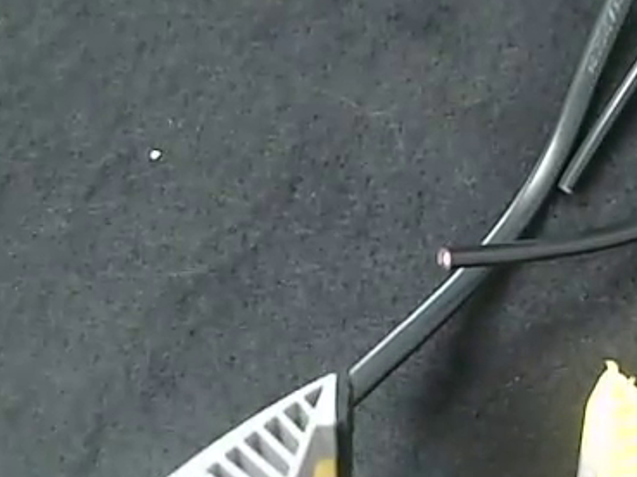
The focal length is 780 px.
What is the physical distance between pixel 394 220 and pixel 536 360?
3.7 centimetres

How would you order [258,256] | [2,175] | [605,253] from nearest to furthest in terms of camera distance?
[605,253] → [258,256] → [2,175]

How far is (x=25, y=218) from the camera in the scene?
0.588 feet

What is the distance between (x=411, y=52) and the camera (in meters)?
0.154

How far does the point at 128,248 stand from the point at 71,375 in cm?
2.9

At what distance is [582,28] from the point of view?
0.144 m

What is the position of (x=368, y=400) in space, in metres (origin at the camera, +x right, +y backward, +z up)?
(0.009, -0.146, -0.030)

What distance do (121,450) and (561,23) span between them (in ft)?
0.394

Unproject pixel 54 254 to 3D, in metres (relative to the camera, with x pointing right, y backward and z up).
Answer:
(-0.057, -0.175, -0.004)

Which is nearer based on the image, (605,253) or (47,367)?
(605,253)

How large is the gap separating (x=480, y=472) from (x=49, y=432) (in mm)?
91

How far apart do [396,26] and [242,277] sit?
0.191ft

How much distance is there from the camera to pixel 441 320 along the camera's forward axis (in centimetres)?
14.3

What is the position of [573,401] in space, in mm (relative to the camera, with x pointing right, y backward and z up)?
(44, -133, -28)

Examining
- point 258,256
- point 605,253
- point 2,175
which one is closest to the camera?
point 605,253

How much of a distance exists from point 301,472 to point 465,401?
4.9 centimetres

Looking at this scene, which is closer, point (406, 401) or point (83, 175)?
point (406, 401)

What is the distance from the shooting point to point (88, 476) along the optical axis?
16.4 cm

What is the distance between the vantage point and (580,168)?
13.7 centimetres

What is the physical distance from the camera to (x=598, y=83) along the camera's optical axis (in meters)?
0.140

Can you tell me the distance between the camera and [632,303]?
132mm

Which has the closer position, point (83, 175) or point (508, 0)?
point (508, 0)

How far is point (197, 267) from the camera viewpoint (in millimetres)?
163
